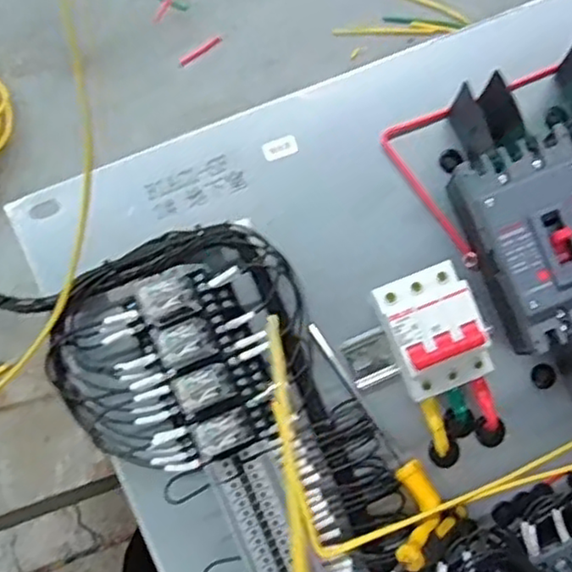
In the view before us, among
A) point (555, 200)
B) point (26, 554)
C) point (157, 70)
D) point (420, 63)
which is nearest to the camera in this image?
point (555, 200)

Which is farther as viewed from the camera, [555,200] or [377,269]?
[377,269]

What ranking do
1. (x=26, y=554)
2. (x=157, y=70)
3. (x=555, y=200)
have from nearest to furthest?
(x=555, y=200), (x=157, y=70), (x=26, y=554)

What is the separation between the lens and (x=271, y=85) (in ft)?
1.983

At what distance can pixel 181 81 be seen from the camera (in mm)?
614

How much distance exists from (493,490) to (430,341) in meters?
0.115

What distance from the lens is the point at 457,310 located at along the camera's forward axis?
39.3cm

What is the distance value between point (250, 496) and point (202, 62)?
1.275 feet

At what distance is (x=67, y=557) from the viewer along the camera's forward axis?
1.070 meters

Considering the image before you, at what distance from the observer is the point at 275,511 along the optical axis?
0.407 m

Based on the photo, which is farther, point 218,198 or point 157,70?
point 157,70

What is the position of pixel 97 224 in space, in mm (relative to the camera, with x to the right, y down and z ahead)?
(-124, -40, 484)

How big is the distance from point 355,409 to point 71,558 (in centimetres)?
79.5

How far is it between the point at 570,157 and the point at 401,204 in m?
0.123

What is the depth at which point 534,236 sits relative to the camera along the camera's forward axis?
39.6 centimetres

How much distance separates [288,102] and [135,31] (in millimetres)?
225

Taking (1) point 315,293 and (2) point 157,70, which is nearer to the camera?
(1) point 315,293

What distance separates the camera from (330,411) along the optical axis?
0.450 meters

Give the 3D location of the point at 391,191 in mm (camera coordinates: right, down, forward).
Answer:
(77, -68, 479)

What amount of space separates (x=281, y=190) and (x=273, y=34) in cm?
21.1

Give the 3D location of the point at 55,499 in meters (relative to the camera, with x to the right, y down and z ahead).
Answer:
(-0.159, 0.152, 0.490)

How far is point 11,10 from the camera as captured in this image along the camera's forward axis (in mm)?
680

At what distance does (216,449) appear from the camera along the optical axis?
1.303 feet
